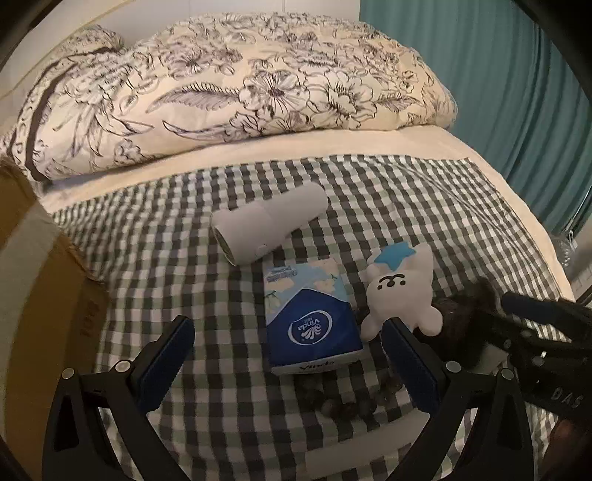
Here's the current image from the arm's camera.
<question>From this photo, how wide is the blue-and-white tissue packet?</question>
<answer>51 mm.</answer>
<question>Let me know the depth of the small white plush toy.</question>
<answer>127 mm.</answer>
